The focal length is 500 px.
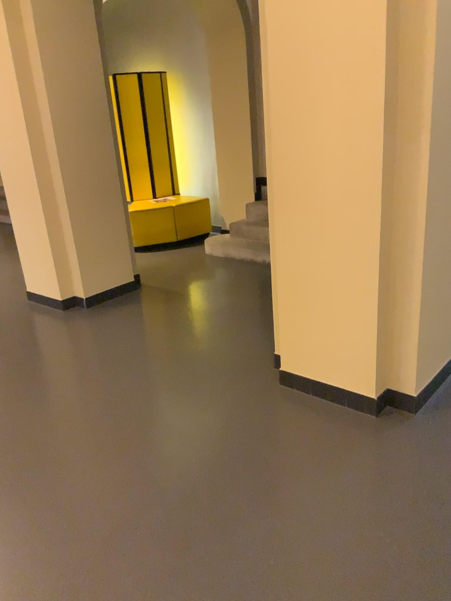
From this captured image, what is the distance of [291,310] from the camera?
98.5 inches

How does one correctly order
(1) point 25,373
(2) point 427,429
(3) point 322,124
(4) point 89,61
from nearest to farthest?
(3) point 322,124 → (2) point 427,429 → (1) point 25,373 → (4) point 89,61

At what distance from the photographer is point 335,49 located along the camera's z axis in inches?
78.4

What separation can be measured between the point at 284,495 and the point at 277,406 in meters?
0.64

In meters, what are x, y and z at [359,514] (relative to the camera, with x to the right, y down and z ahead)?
(0.49, 0.80, 1.81)

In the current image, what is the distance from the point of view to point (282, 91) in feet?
7.16

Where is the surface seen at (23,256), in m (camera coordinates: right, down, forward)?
(-1.70, -0.32, 4.24)

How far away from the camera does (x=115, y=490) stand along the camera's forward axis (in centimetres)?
203

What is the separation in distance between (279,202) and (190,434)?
1172 millimetres

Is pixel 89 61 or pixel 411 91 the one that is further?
pixel 89 61

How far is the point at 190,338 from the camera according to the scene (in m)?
3.40

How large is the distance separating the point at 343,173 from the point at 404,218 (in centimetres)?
32

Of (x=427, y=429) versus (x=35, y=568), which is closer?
(x=35, y=568)

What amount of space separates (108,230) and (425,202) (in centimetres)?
277

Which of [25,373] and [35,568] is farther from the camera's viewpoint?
[25,373]

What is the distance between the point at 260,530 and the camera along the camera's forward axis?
178 centimetres

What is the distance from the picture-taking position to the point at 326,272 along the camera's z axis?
2.33 meters

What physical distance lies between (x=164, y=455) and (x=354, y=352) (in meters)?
0.99

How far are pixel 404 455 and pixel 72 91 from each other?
3295mm

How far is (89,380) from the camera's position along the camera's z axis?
9.64 ft

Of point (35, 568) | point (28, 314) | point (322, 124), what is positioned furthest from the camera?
point (28, 314)

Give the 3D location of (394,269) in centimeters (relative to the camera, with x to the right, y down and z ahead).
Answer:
(75, -11, 220)

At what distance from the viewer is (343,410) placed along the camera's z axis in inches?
96.4
